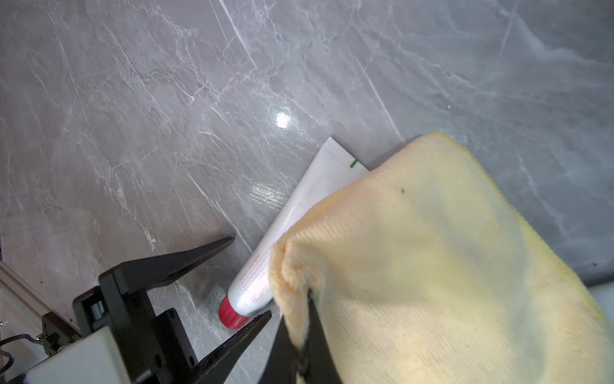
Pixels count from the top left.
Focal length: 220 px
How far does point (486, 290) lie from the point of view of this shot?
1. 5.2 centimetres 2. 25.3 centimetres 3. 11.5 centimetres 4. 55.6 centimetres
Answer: 3
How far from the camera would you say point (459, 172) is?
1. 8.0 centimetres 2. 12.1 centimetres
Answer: 2
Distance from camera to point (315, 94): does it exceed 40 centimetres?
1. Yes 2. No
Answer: 2
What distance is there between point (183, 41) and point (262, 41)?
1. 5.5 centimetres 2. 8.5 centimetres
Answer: 2
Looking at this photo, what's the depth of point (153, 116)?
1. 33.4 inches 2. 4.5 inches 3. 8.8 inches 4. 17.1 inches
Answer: 3
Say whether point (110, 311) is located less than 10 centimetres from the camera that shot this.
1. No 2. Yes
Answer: 1
